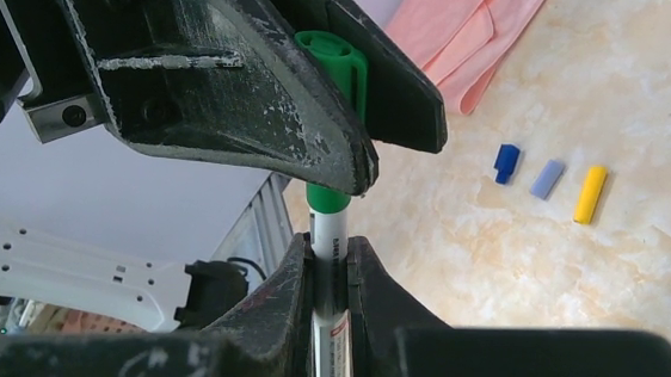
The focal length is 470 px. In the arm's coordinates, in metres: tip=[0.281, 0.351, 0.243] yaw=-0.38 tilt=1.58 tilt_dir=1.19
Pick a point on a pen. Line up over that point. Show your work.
Pen: pixel (328, 272)
Spot straight below the gripper: (338, 243)
Error right in the picture ≈ 0.014 m, ignoring height (the point only appears left of the landing spot because of the viewpoint)
Error up in the picture ≈ -0.020 m
Picture right, in the arm's axes = (cos(yaw), sin(yaw)) = (cos(-0.38), sin(-0.38)) = (0.929, -0.371)
Picture up, in the arm's axes = (-sin(yaw), cos(yaw)) = (0.371, 0.929)
Move = error right × picture right + error up × picture up = 0.014 × (0.929, -0.371) + (-0.020) × (0.371, 0.929) = (0.006, -0.024) m
New position = tip + move = (0.281, 0.351) + (0.006, -0.024) = (0.287, 0.327) m
Length of the move = √(0.006² + (-0.024)²) = 0.025 m
Lined up before moving (within 0.02 m)? 0.025 ≥ 0.02, so no
